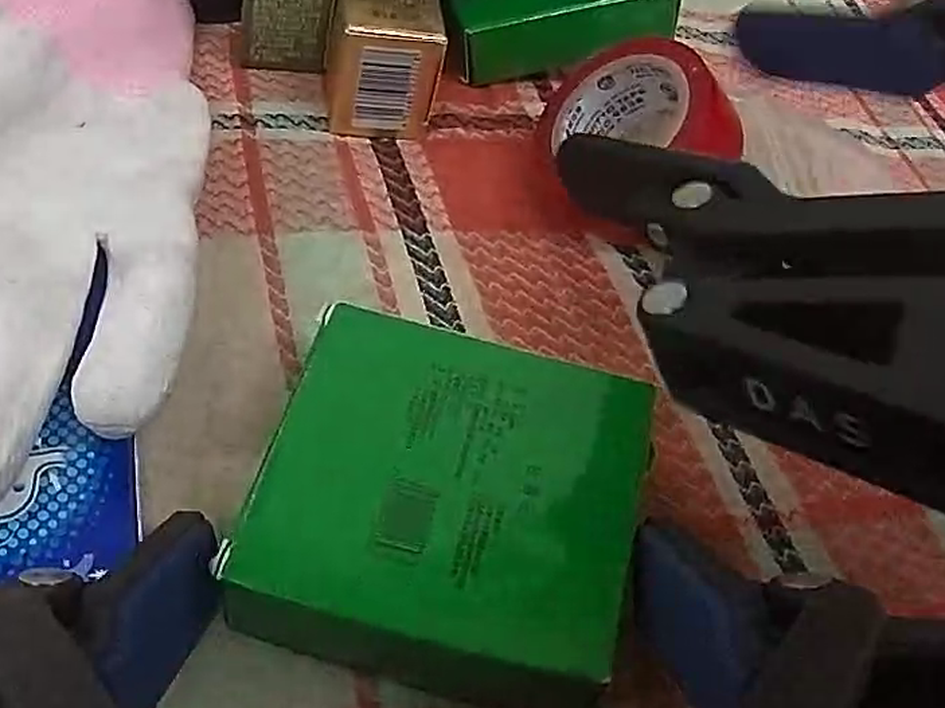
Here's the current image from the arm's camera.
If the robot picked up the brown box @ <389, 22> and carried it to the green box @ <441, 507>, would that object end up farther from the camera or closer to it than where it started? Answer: closer
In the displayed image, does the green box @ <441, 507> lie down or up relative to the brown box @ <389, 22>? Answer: down
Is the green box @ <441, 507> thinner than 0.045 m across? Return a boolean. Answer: false
